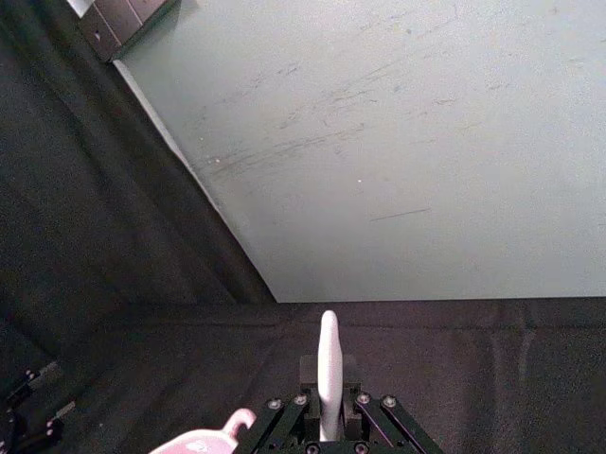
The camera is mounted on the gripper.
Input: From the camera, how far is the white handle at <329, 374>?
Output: ~14 centimeters.
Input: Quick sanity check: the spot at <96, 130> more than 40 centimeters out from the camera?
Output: Yes.
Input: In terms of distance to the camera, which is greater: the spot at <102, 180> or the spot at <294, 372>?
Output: The spot at <102, 180>.
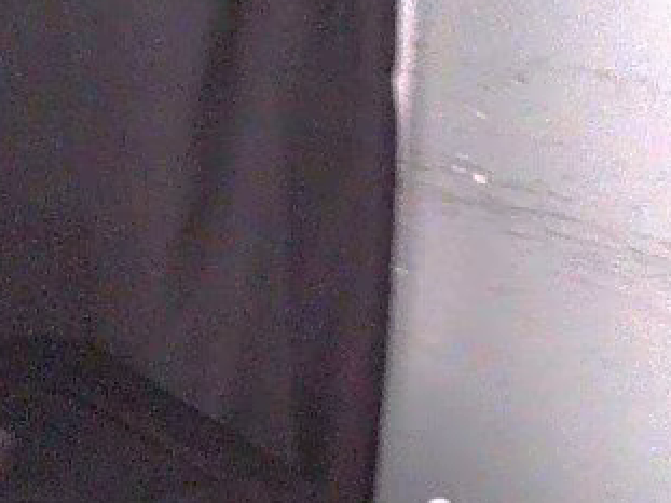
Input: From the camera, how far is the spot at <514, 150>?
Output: ~80 centimeters.
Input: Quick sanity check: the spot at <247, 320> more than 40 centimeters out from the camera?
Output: Yes.
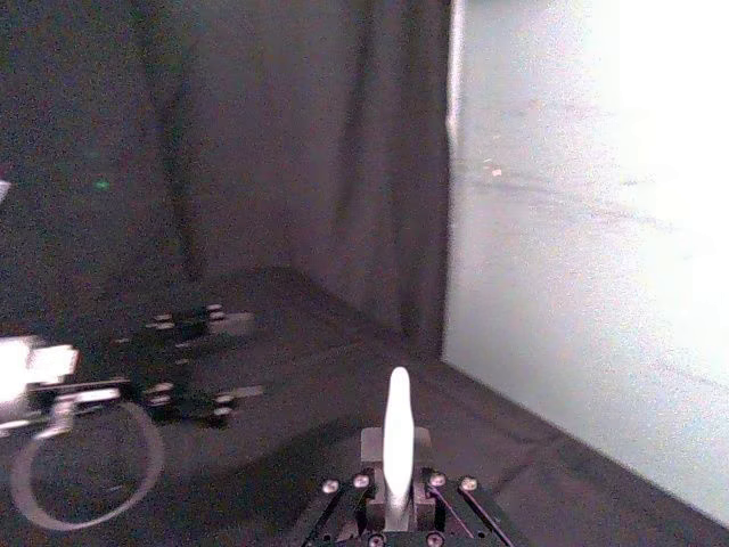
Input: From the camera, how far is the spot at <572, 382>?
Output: ~76 centimeters.
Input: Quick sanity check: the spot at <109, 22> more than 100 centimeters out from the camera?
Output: No.
